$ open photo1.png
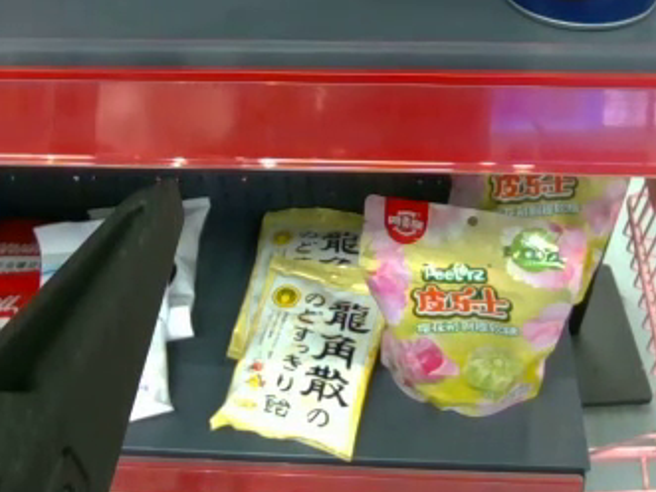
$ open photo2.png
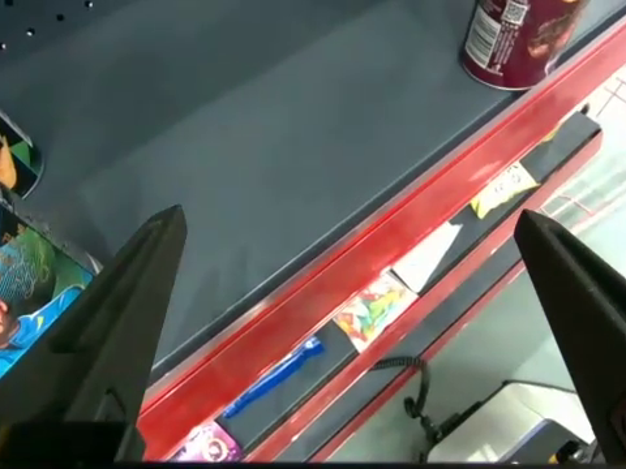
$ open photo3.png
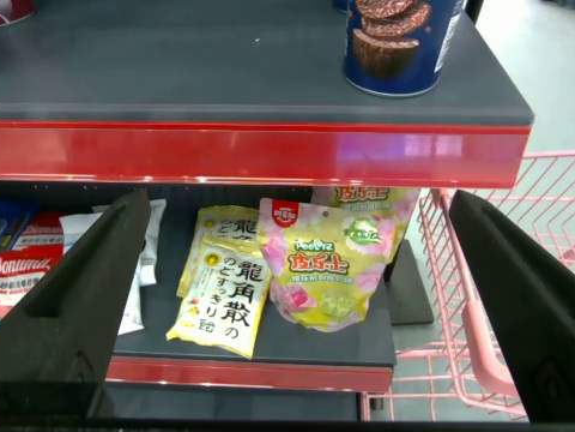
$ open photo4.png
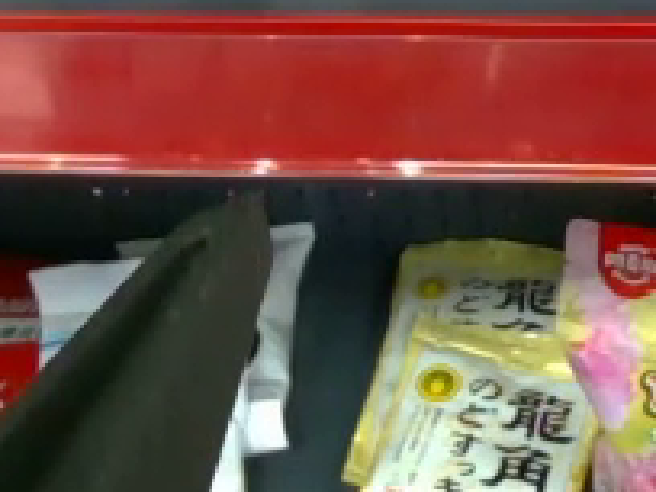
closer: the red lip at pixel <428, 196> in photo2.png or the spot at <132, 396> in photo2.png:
the spot at <132, 396> in photo2.png
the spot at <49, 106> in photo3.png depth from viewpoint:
245mm
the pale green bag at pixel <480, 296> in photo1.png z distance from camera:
500mm
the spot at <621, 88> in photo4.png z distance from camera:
242mm
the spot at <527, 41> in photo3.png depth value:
2439mm
